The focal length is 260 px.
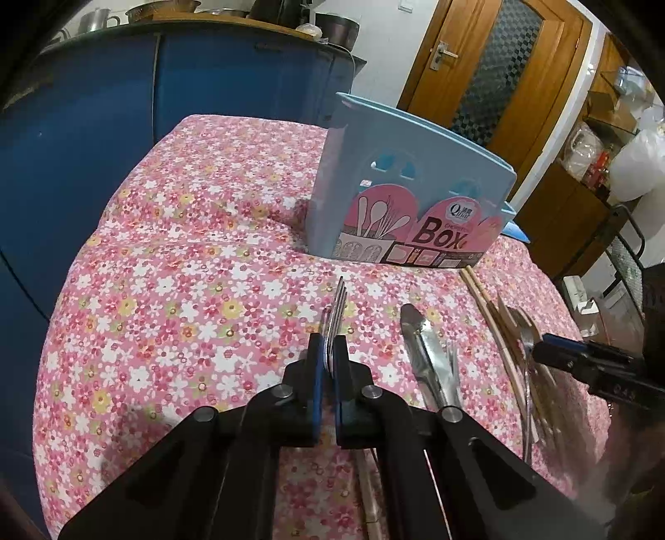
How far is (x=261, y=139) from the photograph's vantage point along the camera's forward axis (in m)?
0.311

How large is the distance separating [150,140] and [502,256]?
2.166 ft

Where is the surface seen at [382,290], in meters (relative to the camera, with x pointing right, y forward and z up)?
(0.036, 0.180, -0.009)

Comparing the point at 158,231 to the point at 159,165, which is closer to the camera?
the point at 158,231

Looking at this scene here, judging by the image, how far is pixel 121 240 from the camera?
0.486ft

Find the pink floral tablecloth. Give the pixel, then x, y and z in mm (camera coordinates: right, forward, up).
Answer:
[199,266], at (-86, 150, 7)

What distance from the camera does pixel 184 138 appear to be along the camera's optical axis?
0.266 meters

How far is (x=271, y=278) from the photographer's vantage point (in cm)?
16.1

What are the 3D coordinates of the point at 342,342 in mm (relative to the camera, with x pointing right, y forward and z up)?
(5, 113, -30)

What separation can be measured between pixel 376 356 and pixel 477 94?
1.462m

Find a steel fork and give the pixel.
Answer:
[337, 305]

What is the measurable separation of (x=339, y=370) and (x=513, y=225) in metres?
0.454

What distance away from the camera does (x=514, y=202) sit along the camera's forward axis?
47.92 inches

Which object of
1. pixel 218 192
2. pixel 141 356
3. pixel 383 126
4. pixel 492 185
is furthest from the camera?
pixel 218 192

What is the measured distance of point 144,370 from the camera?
0.325ft

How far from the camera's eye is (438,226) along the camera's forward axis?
0.181 meters

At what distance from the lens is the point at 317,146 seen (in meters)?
0.336

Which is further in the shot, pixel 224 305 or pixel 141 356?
pixel 224 305

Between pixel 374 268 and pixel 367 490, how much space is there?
0.151m
